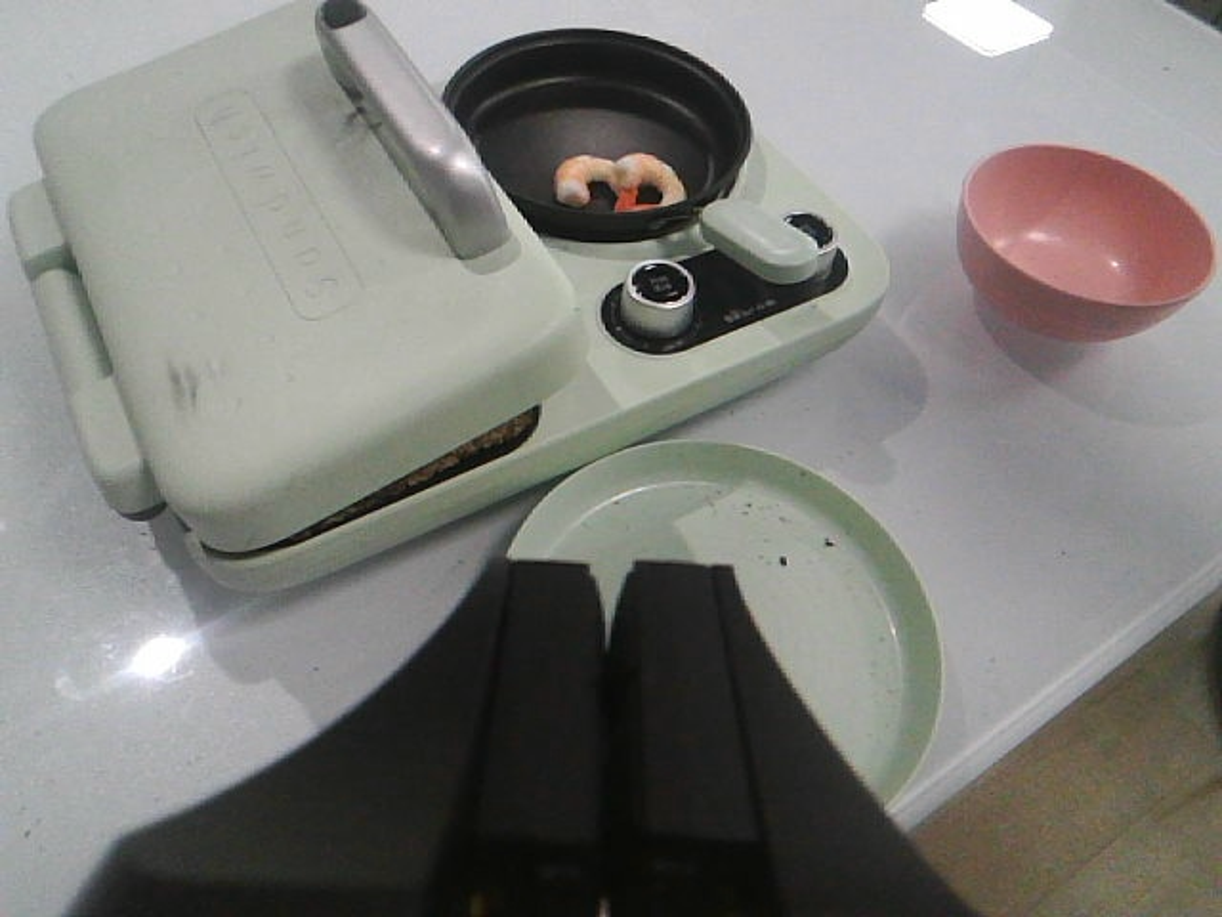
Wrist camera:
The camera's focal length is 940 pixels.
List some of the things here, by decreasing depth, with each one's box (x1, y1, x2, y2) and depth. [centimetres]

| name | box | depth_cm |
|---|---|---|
| black frying pan | [443, 29, 750, 241] | 54.2 |
| pink bowl | [959, 145, 1214, 342] | 53.8 |
| shrimp | [613, 153, 687, 212] | 49.7 |
| shrimp | [554, 155, 619, 208] | 49.7 |
| light green plate | [510, 441, 941, 800] | 41.6 |
| light green electric grill | [10, 2, 888, 590] | 35.0 |

